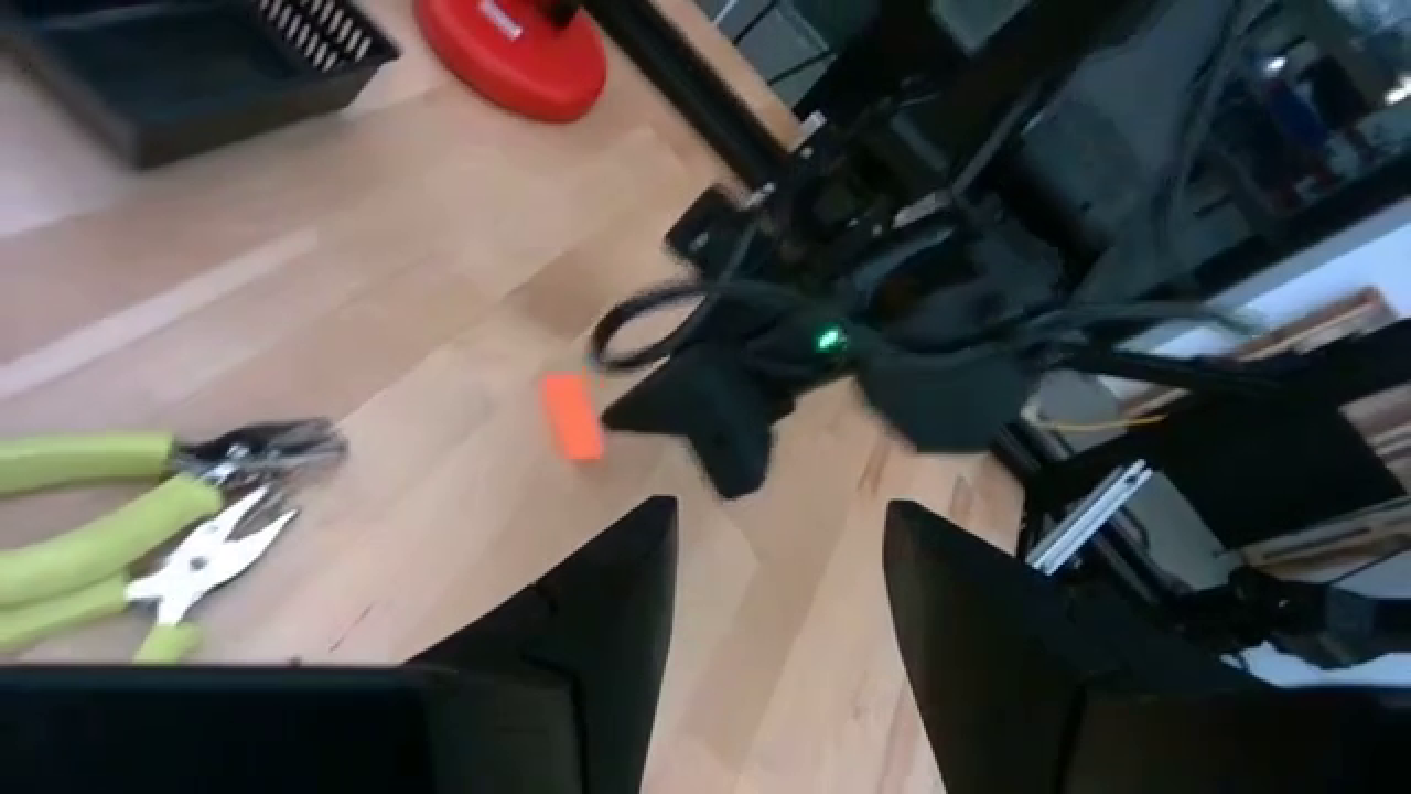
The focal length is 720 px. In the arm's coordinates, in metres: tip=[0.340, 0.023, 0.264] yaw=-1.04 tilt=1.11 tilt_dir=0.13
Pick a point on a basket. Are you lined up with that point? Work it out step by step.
Basket: pixel (184, 76)
Where the gripper would land if it went straight down: (322, 764)
Offset right in the picture: about -0.166 m
Offset up in the picture: about 0.310 m
Picture right, in the arm's axes = (cos(yaw), sin(yaw)) = (cos(-1.04), sin(-1.04)) = (0.506, -0.862)
Picture up, in the arm's axes = (-sin(yaw), cos(yaw)) = (0.862, 0.506)
Move = offset right * picture right + offset up * picture up = -0.166 * (0.506, -0.862) + 0.310 * (0.862, 0.506) = (0.183, 0.300) m
Target = tip + move = (0.340, 0.023) + (0.183, 0.300) = (0.523, 0.323) m
Distance to move = sqrt(0.183^2 + 0.300^2) = 0.351 m
Lined up (within 0.02 m)? 0.351 >= 0.02, so no
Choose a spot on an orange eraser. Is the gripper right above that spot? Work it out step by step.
Orange eraser: pixel (576, 426)
Where the gripper would land if it went straight down: (322, 764)
Offset right in the picture: about 0.085 m
Offset up in the picture: about 0.192 m
Picture right, in the arm's axes = (cos(yaw), sin(yaw)) = (cos(-1.04), sin(-1.04)) = (0.506, -0.862)
Picture up, in the arm's axes = (-sin(yaw), cos(yaw)) = (0.862, 0.506)
Move = offset right * picture right + offset up * picture up = 0.085 * (0.506, -0.862) + 0.192 * (0.862, 0.506) = (0.209, 0.024) m
Target = tip + move = (0.340, 0.023) + (0.209, 0.024) = (0.549, 0.047) m
Distance to move = sqrt(0.209^2 + 0.024^2) = 0.210 m
Lined up (within 0.02 m)? 0.210 >= 0.02, so no
